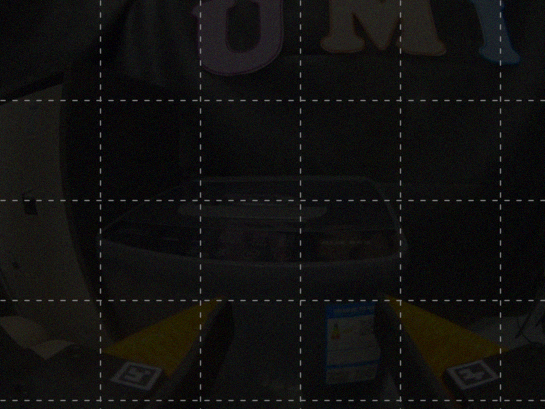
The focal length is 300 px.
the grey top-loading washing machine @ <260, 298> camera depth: 23.8 cm
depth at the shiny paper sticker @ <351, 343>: 24.1 cm
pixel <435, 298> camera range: 84.2 cm
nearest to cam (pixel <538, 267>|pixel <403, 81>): Pixel <403, 81>
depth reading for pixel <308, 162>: 78.0 cm
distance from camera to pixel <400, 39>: 63.1 cm
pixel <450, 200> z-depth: 73.7 cm
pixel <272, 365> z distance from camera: 26.3 cm
